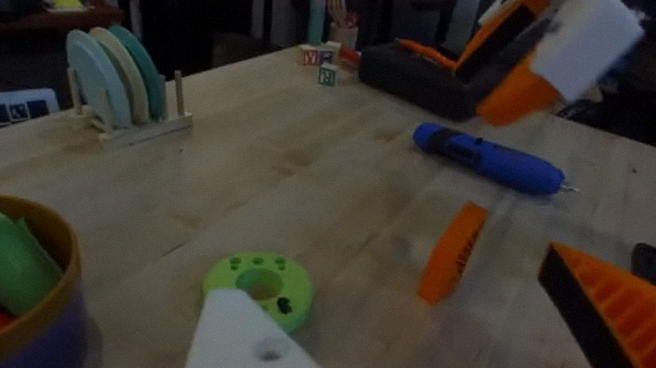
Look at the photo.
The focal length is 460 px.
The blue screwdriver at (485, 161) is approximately 4.6 cm in width.
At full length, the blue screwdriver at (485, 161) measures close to 20.9 cm.
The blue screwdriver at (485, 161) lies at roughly 61.8 cm from the camera.
